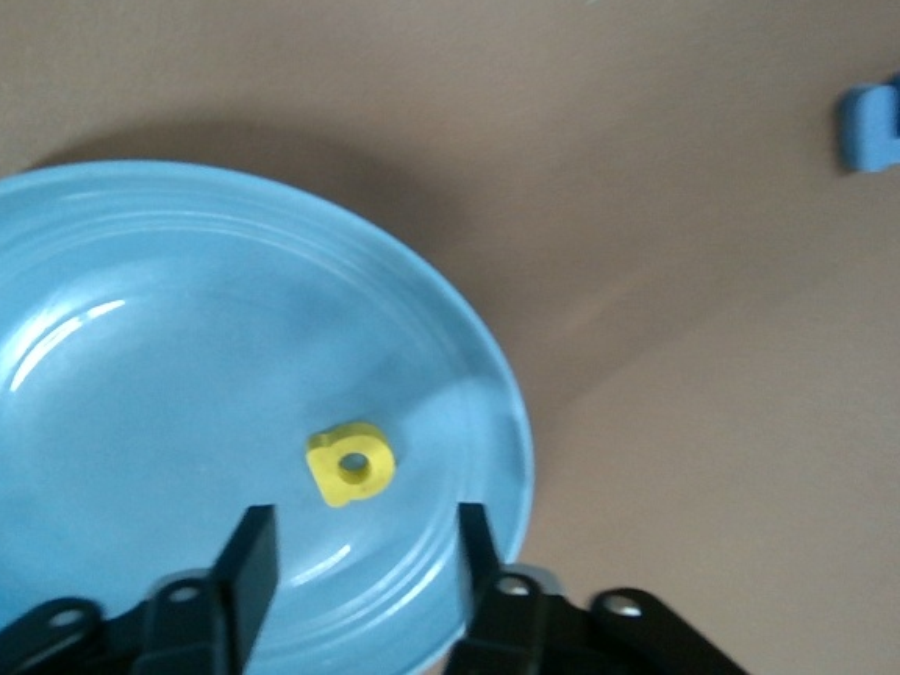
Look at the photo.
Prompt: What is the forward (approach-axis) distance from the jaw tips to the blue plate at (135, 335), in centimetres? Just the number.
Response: 0.9

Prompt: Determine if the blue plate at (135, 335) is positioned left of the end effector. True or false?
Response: true

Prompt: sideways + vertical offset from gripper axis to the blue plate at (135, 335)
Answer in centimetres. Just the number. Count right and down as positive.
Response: (-6.5, -5.4)

